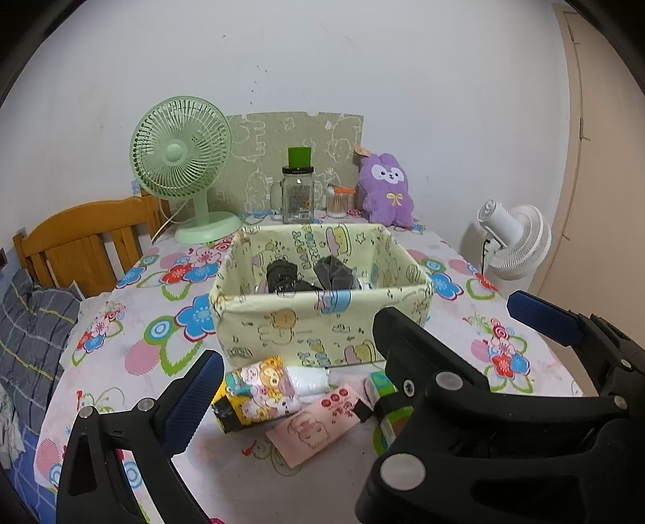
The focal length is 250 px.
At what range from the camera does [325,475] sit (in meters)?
0.156

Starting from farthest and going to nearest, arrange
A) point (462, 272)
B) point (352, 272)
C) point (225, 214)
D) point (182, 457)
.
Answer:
point (225, 214), point (462, 272), point (352, 272), point (182, 457)

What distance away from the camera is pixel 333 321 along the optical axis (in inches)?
8.20

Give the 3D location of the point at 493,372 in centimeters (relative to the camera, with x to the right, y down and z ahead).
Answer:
(20.3, 10.9, 23.4)

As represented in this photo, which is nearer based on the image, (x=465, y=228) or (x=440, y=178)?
(x=440, y=178)

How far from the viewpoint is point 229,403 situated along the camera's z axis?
0.177 metres

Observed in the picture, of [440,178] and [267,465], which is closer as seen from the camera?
[267,465]

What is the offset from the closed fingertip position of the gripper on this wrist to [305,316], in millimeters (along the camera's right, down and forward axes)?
(-15, -6, 70)

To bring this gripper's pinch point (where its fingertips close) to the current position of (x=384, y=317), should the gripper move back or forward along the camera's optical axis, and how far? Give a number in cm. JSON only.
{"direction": "back", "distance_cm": 3.8}

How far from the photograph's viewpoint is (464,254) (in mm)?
893

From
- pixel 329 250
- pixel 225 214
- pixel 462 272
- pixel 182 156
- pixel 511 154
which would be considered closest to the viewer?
pixel 329 250

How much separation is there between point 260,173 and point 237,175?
6.6cm

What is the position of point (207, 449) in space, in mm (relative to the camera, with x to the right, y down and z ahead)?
(-103, 147, 163)

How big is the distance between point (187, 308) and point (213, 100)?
0.547 meters

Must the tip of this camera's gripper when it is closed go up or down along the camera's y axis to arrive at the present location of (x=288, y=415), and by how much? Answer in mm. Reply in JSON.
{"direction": "down", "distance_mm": 84}

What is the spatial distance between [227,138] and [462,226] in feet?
2.721

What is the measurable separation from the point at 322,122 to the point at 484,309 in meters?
0.589

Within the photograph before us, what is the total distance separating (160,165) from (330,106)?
45.4 cm

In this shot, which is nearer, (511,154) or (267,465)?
(267,465)

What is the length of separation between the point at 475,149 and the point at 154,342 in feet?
3.287

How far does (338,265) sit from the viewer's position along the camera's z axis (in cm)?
26.8

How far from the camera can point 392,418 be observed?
0.582 feet

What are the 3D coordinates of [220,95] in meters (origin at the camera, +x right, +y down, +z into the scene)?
(-0.273, -0.489, 0.471)

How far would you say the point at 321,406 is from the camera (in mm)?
203

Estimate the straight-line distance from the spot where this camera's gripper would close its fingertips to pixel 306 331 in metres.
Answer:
0.082

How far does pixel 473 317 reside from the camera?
31.9 cm

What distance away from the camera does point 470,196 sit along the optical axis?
755 mm
